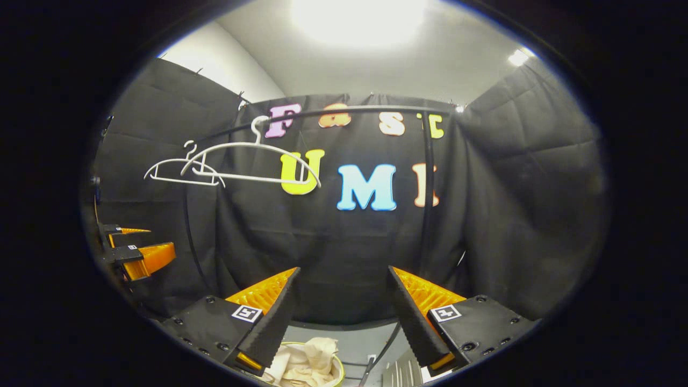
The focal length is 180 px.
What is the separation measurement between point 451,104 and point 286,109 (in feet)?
4.297

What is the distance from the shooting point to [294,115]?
1.176 feet

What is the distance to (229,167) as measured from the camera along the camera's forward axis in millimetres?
1047

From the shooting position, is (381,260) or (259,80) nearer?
(381,260)

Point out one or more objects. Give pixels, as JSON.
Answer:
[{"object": "cream clothes", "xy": [306, 363]}, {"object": "laundry hamper", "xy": [339, 370]}]

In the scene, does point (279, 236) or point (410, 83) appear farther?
point (410, 83)

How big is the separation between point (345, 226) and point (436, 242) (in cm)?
55.7

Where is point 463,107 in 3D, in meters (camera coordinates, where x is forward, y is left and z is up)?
(0.861, -0.858, 0.750)

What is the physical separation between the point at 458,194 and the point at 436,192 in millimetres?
142

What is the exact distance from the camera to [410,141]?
38.51 inches

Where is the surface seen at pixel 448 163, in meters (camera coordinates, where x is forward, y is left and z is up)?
(0.924, -0.647, 0.243)

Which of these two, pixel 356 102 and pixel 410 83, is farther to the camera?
pixel 410 83

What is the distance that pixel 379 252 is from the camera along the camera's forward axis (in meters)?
0.902

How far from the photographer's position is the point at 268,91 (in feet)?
6.521

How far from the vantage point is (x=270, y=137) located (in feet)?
3.592

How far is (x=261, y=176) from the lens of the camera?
3.351 ft

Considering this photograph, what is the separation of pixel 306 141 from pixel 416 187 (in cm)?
76.3

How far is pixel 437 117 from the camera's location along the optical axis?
97.0cm
